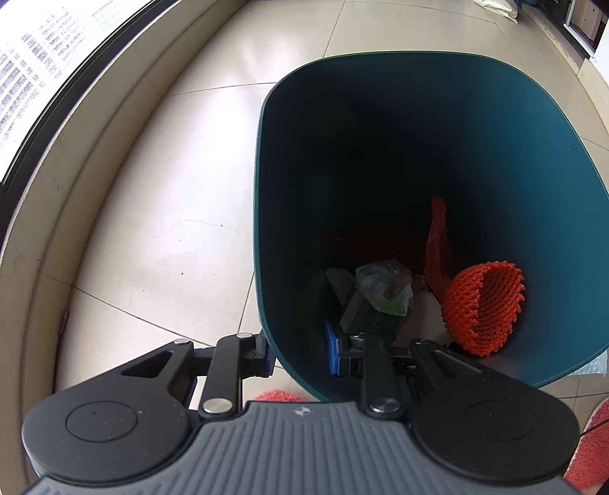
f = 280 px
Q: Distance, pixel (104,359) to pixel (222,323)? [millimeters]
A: Just about 333 millimeters.
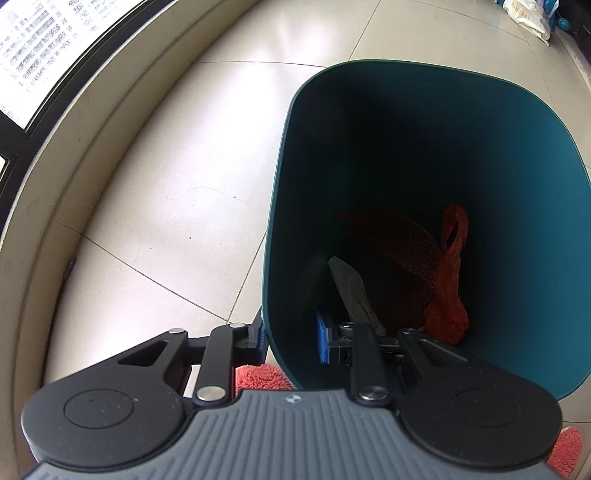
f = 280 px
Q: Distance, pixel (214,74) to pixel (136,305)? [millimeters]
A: Just about 646 millimeters.
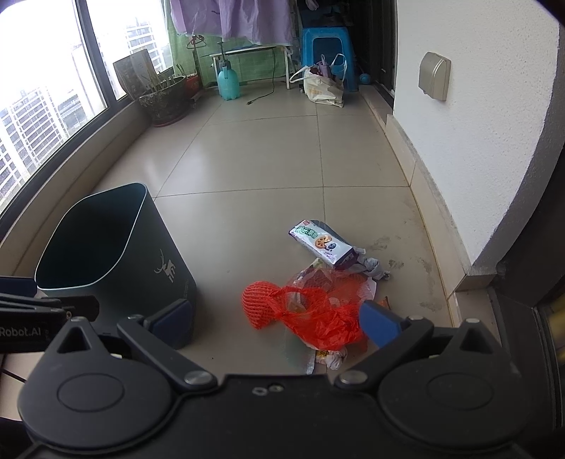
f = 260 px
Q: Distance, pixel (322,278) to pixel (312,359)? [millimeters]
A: Just about 168 millimeters.
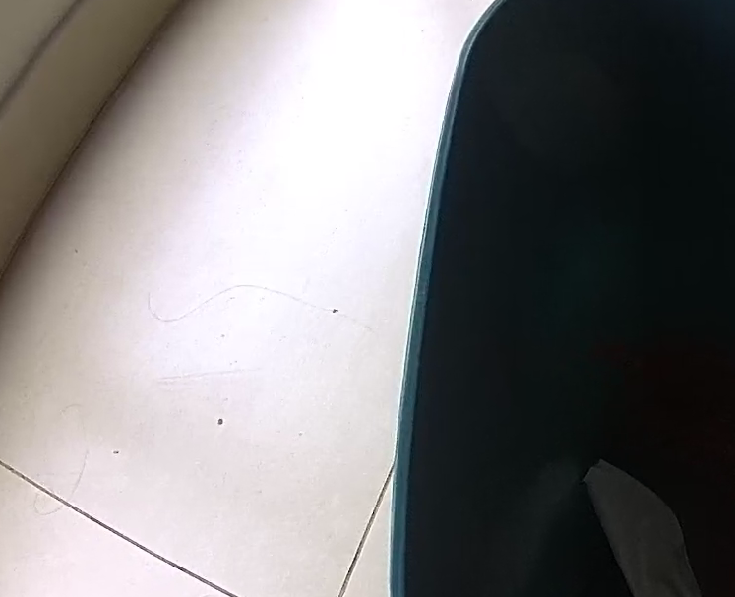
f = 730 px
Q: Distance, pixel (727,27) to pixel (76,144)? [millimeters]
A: Just about 773 millimeters.
